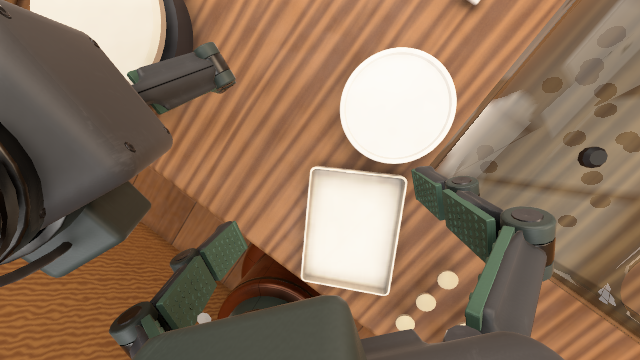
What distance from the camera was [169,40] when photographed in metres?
0.275

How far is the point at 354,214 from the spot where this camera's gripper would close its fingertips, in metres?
0.141

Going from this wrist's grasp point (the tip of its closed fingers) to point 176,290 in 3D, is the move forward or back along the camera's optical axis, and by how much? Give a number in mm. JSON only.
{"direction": "back", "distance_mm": 59}

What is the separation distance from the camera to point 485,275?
7.0 centimetres

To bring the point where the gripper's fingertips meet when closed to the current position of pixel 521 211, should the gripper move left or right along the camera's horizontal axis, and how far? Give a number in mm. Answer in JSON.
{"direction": "right", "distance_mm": 77}

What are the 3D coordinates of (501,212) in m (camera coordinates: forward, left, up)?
(0.095, -0.076, -0.014)

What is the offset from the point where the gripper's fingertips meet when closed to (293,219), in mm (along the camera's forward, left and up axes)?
(149, 39, -34)

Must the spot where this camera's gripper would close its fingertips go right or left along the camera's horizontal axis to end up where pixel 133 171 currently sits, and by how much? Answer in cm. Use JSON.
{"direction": "left", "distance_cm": 6.5}

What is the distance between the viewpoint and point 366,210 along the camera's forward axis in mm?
299

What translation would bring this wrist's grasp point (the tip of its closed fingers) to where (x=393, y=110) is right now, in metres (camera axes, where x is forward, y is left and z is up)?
(0.073, -0.078, 0.097)

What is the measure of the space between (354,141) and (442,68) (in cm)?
11.3

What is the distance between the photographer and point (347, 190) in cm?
29.9

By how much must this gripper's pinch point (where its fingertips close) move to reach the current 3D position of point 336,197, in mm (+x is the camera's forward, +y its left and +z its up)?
(132, -21, -2)

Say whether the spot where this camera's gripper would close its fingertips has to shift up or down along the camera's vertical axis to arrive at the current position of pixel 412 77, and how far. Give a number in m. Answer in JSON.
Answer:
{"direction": "up", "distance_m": 0.129}

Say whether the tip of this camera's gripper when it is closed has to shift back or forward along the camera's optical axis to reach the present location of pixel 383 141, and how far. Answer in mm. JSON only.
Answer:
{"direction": "forward", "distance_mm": 80}

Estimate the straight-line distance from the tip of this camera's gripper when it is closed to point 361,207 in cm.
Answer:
14.0

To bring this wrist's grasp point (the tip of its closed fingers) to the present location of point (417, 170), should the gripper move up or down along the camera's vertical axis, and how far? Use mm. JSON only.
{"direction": "up", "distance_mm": 28}

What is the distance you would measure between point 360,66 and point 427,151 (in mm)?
116

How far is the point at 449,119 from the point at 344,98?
11.2 cm

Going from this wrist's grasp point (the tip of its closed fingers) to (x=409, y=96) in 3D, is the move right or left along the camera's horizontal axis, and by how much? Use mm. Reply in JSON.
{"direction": "right", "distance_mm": 93}
